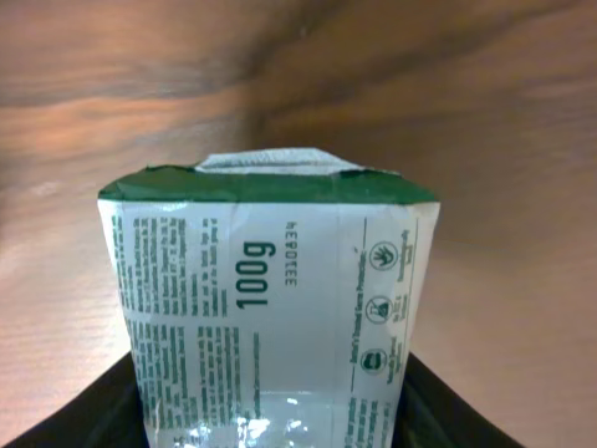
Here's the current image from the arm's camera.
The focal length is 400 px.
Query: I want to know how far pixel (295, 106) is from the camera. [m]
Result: 0.122 m
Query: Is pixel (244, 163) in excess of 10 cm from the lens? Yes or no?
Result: no
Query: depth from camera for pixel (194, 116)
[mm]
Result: 123 mm
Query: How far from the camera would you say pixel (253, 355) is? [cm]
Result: 6.6 cm
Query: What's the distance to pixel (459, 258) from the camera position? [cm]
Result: 13.5 cm
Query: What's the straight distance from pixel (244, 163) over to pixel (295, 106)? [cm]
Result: 5.8 cm
